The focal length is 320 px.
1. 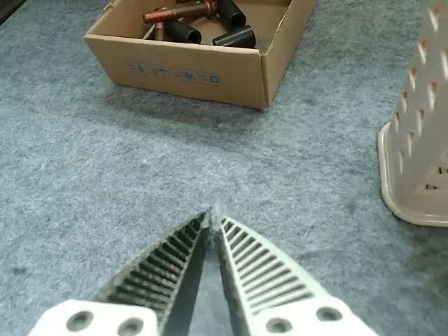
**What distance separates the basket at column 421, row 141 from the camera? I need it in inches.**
approx. 5.4 in

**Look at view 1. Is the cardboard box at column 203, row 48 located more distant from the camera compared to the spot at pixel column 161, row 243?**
yes

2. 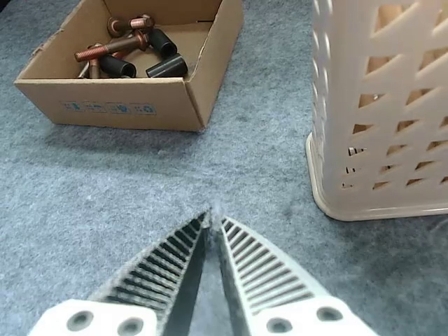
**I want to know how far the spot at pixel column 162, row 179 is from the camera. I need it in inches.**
approx. 9.0 in

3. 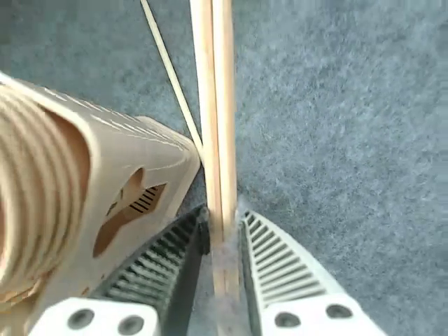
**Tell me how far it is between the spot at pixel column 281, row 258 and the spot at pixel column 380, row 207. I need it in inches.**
approx. 6.8 in

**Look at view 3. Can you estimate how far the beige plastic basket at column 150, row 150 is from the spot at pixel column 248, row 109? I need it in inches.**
approx. 4.5 in

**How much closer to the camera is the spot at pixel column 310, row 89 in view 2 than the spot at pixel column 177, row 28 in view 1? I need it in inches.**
1.6 in

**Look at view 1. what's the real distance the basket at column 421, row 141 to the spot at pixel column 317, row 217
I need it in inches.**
approx. 2.7 in

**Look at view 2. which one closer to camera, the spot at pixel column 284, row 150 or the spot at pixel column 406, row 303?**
the spot at pixel column 406, row 303

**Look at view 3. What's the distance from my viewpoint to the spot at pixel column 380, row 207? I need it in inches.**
approx. 9.5 in

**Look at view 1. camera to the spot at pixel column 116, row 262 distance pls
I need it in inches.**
approx. 7.7 in

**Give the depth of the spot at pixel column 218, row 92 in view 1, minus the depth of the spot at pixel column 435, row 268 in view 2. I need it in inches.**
3.1 in

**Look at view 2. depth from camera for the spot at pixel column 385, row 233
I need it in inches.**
approx. 6.9 in

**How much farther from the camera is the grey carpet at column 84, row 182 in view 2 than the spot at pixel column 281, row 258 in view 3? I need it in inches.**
5.6 in

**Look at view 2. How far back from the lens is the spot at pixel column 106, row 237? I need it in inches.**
approx. 8.3 in

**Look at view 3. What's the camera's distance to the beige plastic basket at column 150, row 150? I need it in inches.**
approx. 6.4 in

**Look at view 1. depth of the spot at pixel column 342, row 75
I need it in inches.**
approx. 9.5 in

